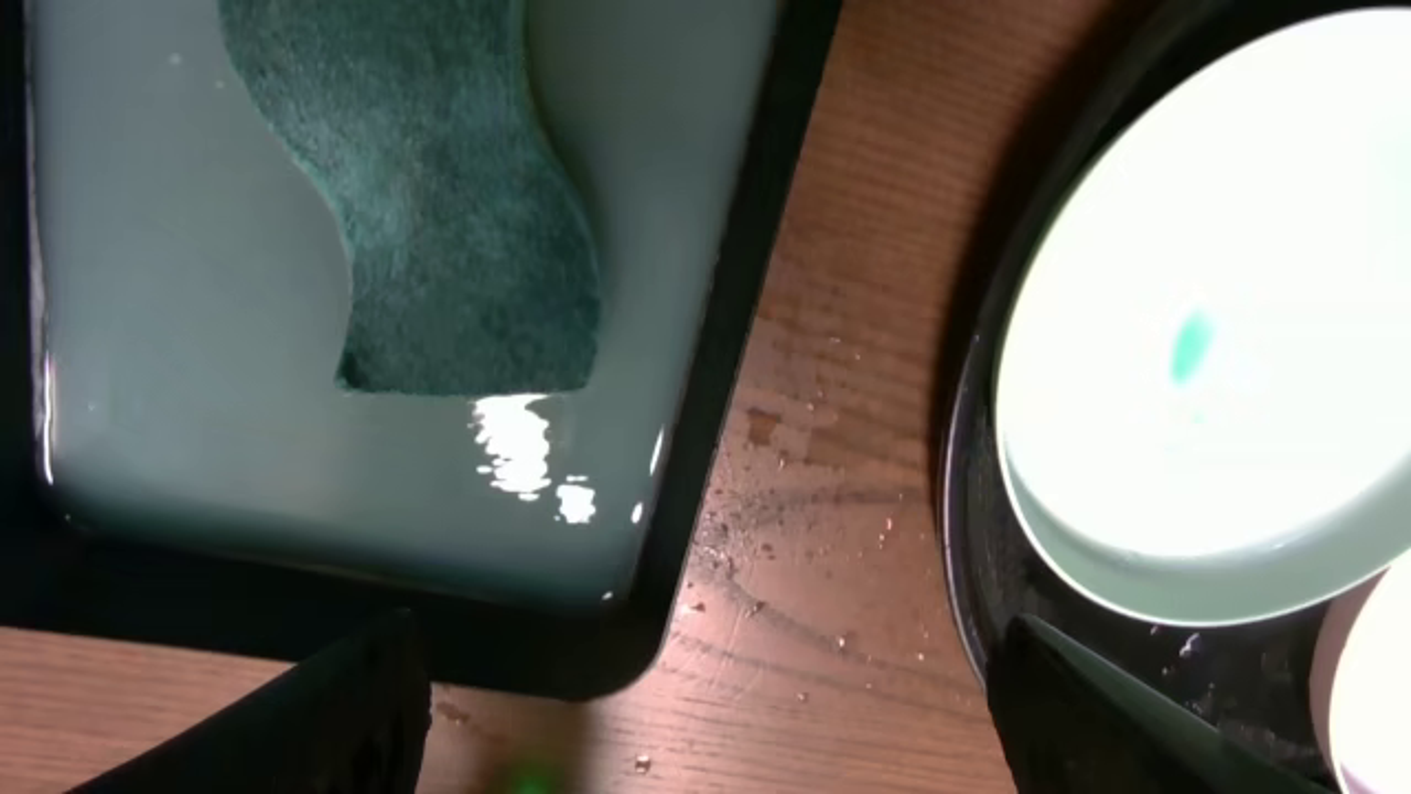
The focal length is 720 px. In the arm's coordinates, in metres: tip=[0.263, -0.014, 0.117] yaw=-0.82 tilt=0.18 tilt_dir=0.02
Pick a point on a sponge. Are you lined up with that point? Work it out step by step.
Sponge: pixel (431, 199)
Spot straight below the gripper: (659, 381)
Offset right in the picture ≈ -0.056 m
Offset up in the picture ≈ 0.053 m
Picture right, in the arm's axes = (cos(yaw), sin(yaw)) = (cos(-0.82), sin(-0.82)) = (0.682, -0.731)
Picture up, in the arm's axes = (-sin(yaw), cos(yaw)) = (0.731, 0.682)
Move = offset right × picture right + offset up × picture up = -0.056 × (0.682, -0.731) + 0.053 × (0.731, 0.682) = (0.001, 0.077) m
New position = tip + move = (0.263, -0.014) + (0.001, 0.077) = (0.264, 0.063) m
Distance to move = √(0.001² + 0.077²) = 0.077 m
Lined up (within 0.02 m)? 0.077 ≥ 0.02, so no
